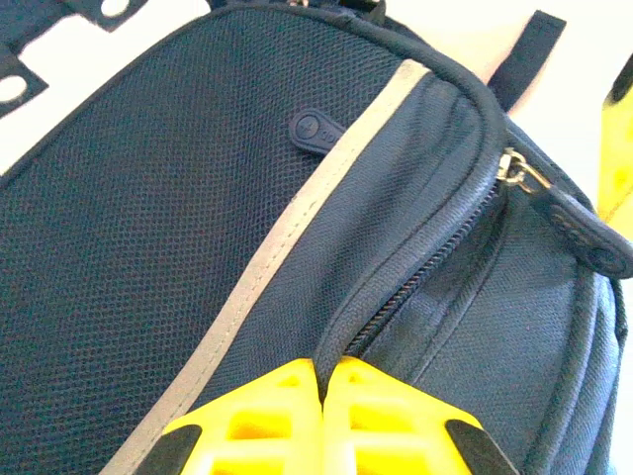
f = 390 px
If this image were split down the middle into two tiles, which tile would lack the zipper at (591, 241), right or left?
a. right b. left
b
Is the zipper at (591, 241) closest to the right or left edge of the photo?
a. right b. left
a
